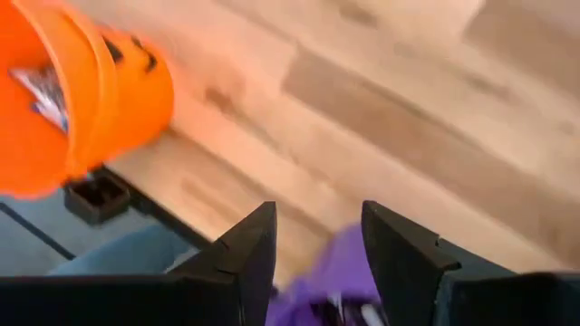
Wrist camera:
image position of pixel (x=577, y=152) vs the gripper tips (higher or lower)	higher
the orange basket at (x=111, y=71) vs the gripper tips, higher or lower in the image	higher
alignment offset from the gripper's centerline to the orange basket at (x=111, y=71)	left: 14 centimetres, up: 4 centimetres
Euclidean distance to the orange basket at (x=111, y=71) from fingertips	19 centimetres
